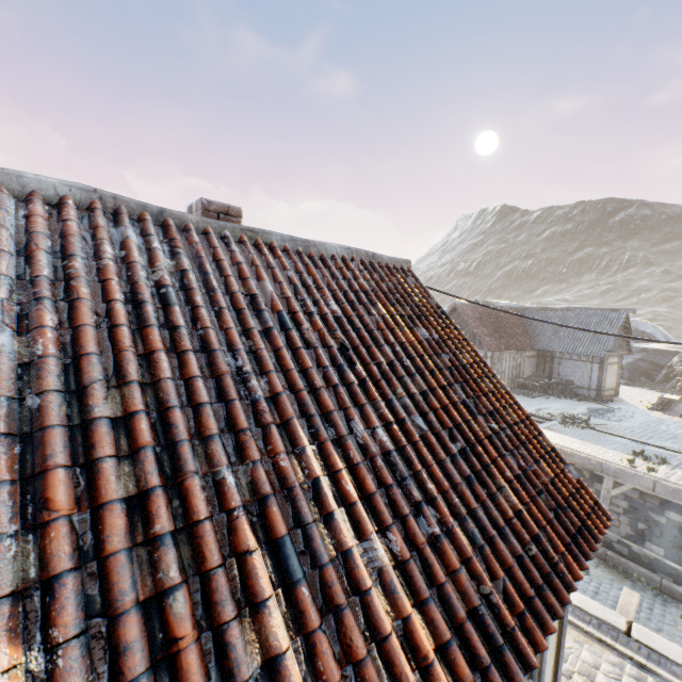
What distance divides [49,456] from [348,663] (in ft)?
5.75

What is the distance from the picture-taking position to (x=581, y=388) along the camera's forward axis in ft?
76.0

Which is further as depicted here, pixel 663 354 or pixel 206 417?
pixel 663 354

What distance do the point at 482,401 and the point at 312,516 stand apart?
274 centimetres

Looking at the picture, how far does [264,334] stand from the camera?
2930 mm

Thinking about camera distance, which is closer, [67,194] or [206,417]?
[206,417]

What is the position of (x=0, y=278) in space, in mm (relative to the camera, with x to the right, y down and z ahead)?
(-1997, -366, 2000)

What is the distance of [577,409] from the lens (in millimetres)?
19875

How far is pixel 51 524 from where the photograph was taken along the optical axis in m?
1.43

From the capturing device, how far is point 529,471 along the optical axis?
140 inches

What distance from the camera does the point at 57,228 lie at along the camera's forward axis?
2502 mm

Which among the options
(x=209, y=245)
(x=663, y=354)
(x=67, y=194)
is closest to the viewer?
(x=67, y=194)

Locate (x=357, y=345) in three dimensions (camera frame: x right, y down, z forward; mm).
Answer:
(168, 49, 3479)

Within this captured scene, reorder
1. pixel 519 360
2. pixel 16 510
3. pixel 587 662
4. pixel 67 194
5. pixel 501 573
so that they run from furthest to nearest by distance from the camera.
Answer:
pixel 519 360 > pixel 587 662 > pixel 67 194 > pixel 501 573 > pixel 16 510

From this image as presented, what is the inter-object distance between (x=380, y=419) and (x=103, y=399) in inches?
79.8

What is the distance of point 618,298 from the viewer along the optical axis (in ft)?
239

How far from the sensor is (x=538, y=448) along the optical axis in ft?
13.1

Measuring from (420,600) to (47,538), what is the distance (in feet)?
6.47

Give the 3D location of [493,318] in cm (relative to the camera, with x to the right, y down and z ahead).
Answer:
(1132, -170, 2525)

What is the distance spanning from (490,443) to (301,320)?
2.37m

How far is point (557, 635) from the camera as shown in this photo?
3.10 metres

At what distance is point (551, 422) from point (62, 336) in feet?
65.6
